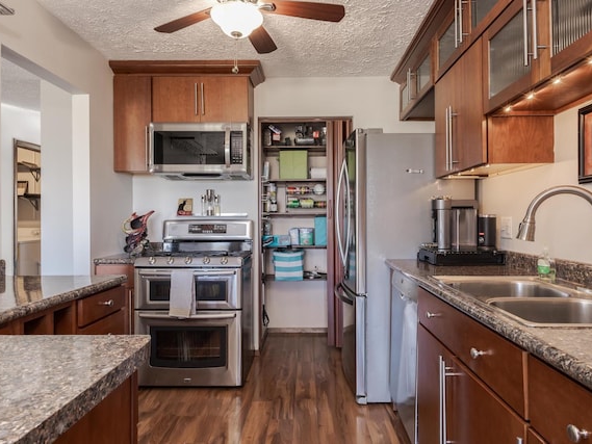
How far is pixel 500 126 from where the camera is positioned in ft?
5.32

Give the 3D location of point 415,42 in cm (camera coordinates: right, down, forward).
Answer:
(76, -114, 237)

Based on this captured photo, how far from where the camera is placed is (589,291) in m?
1.32

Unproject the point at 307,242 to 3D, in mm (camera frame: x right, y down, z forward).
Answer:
(110, 197, 3555)

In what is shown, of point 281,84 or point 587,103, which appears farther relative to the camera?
point 281,84

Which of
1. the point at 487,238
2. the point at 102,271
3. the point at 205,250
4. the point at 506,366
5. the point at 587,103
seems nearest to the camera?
the point at 506,366

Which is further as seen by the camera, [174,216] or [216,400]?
[174,216]

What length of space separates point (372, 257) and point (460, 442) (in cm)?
116

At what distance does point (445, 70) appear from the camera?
2.01 metres

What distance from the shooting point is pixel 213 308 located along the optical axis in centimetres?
259

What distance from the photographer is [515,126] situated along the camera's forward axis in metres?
1.64

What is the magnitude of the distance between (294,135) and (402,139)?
5.02ft

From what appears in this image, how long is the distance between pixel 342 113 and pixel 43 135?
2.32 m

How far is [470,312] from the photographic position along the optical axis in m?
1.16

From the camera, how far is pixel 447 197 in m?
2.31

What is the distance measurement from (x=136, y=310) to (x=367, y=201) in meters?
1.74

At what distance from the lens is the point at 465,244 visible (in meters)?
2.21

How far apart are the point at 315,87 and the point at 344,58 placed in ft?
1.51

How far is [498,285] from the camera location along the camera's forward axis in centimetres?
163

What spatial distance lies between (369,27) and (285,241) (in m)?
1.93

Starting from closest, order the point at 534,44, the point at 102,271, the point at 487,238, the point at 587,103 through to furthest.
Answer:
the point at 534,44, the point at 587,103, the point at 487,238, the point at 102,271

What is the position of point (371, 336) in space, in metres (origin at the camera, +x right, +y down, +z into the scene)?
(0.47, 0.70, 2.31)
